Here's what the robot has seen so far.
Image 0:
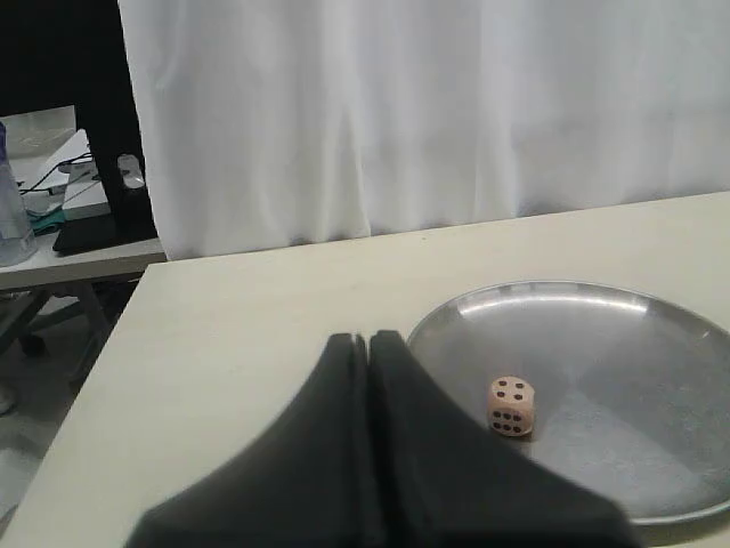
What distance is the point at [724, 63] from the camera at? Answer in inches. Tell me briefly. Close to 26 inches.
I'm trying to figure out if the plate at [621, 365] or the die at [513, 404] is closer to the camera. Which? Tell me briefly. The die is closest.
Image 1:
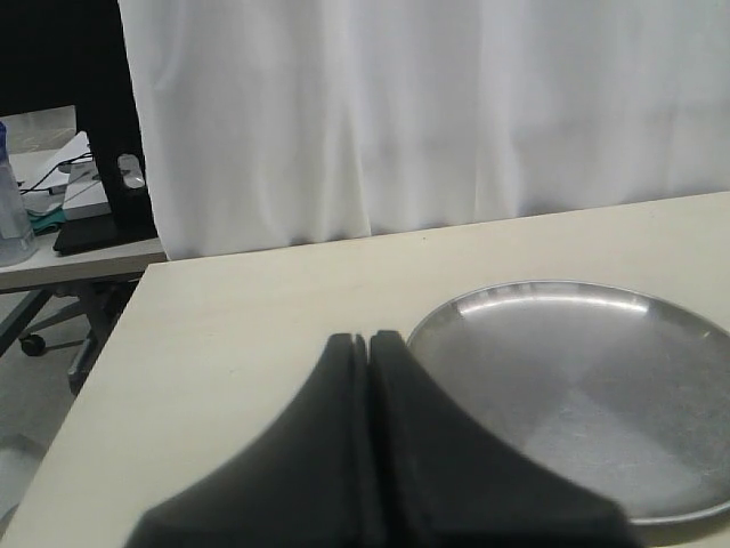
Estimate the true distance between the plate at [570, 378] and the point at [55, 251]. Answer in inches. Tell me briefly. Roughly 30 inches in a straight line.
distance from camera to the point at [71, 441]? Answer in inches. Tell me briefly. The point at [71, 441] sits about 16 inches away.
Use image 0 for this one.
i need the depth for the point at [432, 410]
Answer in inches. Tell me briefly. 3 inches.
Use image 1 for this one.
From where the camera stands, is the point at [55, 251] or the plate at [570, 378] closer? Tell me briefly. I'd say the plate at [570, 378].
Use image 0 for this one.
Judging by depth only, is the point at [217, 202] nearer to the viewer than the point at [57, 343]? Yes
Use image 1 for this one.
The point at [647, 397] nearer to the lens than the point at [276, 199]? Yes
